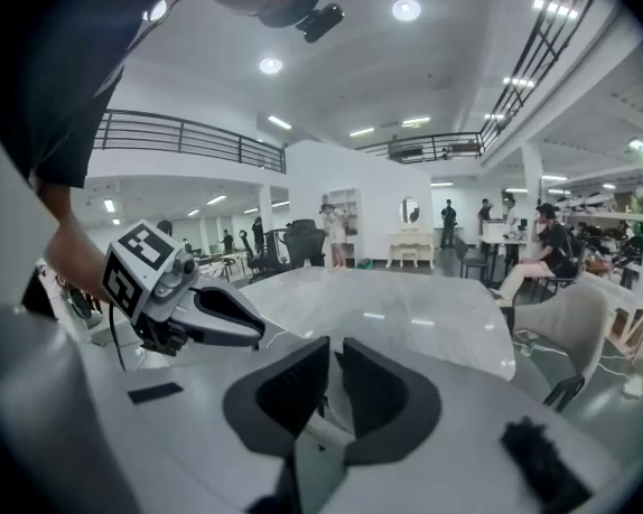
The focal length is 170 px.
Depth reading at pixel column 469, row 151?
3.49 m

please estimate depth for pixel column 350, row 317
0.59 m

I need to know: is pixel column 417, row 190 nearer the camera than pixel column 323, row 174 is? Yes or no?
Yes

